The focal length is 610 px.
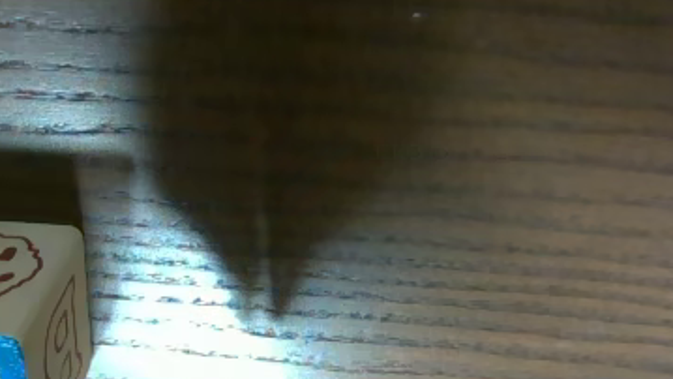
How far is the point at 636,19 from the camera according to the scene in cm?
9.4

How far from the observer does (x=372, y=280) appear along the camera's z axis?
0.346 feet

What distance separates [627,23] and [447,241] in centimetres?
4.0

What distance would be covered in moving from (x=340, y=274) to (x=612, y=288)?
0.154 ft

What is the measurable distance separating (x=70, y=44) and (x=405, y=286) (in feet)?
0.218

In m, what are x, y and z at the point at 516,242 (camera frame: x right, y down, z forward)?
(0.029, 0.009, 0.106)

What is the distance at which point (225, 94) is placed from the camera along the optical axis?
9.0cm

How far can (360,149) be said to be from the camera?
0.096 meters

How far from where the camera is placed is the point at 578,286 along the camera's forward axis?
11.0 cm

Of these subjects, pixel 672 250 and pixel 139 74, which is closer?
pixel 139 74

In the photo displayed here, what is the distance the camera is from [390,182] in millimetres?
99

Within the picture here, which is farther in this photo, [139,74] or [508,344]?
[508,344]

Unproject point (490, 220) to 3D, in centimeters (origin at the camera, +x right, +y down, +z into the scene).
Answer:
(2.4, 0.5, 10.4)

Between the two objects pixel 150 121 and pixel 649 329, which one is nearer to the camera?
pixel 150 121

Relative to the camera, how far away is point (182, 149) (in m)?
0.093

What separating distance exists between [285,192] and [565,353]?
60mm

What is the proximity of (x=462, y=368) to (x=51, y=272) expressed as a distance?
0.075 m

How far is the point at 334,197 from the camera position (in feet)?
0.324

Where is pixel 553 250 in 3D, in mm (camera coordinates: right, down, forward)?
(36, 10, 107)

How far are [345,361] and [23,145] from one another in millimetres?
67

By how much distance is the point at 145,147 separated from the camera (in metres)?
0.092
